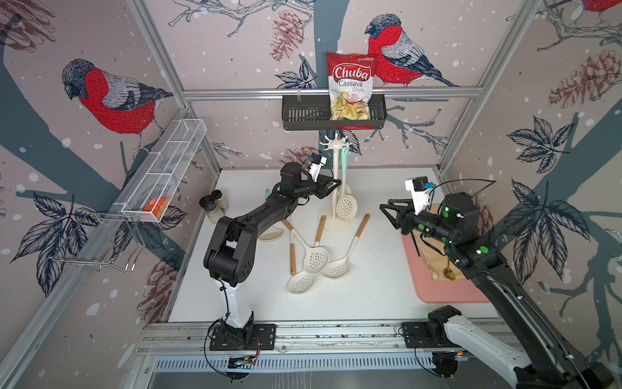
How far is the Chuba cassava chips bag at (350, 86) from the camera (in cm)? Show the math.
Real size ≈ 22.8 cm
Endpoints: (350, 53), (350, 119)
Size in pixels = 119 − 53 = 66 px
Focal length ≈ 240 px
Distance = focal length × real size / size in pixels = 240 × 22.8 / 66 = 82.9 cm
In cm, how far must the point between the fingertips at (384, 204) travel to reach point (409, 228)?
10.5
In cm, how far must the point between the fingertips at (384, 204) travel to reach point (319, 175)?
23.6
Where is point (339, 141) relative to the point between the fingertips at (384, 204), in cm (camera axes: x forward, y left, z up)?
6.0, 12.6, 19.4
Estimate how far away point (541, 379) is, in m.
0.401
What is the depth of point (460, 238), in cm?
51.9
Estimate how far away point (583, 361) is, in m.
0.382
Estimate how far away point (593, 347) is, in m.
0.596
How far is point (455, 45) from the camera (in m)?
0.847
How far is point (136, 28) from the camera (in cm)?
74.2
